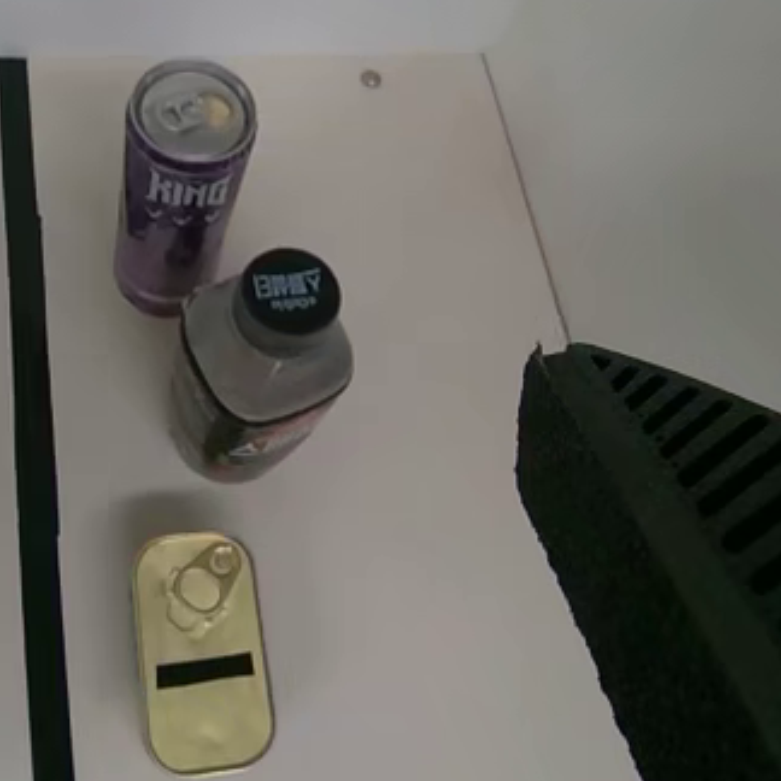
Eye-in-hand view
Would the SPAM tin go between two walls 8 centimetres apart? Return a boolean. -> True
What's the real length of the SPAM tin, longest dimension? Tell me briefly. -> Roughly 10.0 centimetres at its longest.
